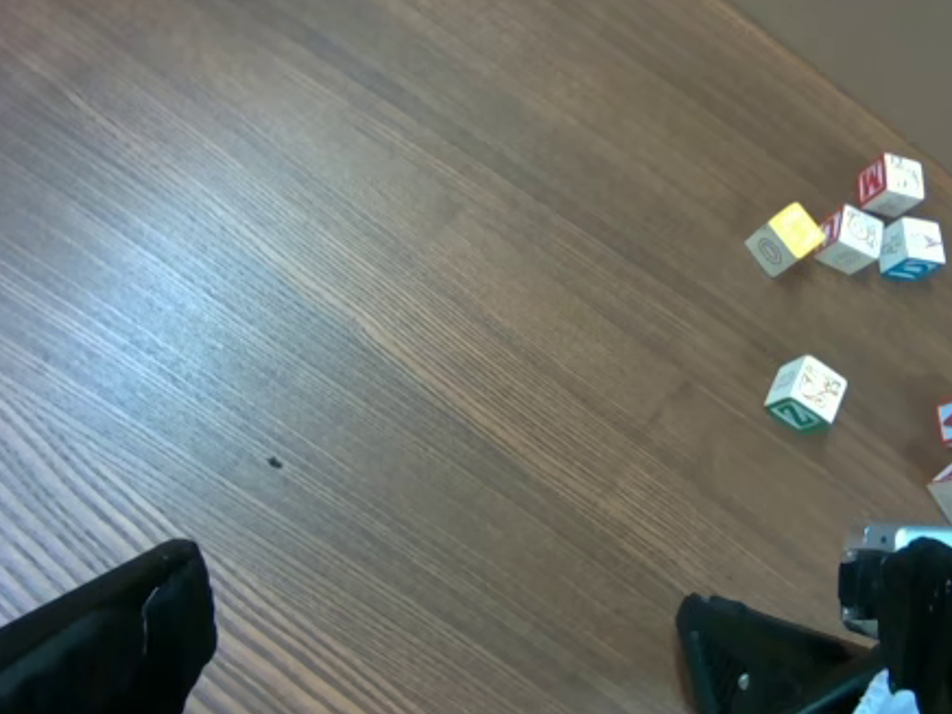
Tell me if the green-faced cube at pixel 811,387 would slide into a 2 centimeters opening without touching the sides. Nope.
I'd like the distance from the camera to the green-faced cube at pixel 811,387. 0.405 meters.
